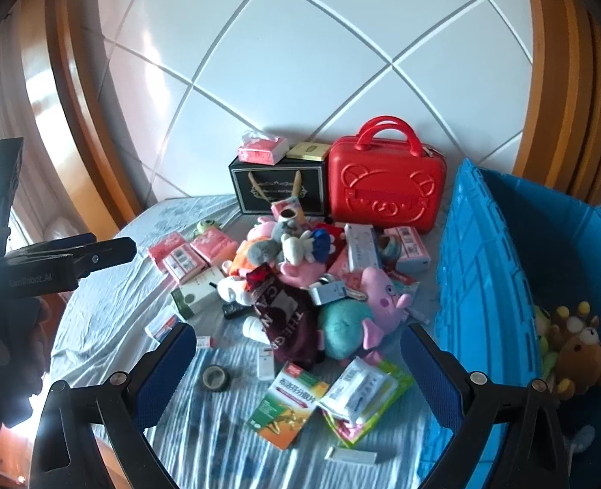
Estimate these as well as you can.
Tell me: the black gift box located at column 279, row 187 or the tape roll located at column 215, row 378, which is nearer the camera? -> The tape roll
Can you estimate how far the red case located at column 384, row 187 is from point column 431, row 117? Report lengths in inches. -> 11.8 in
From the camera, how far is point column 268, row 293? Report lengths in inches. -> 16.3 in
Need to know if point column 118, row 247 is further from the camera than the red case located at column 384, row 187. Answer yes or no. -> No
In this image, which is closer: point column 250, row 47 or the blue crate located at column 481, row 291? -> The blue crate located at column 481, row 291
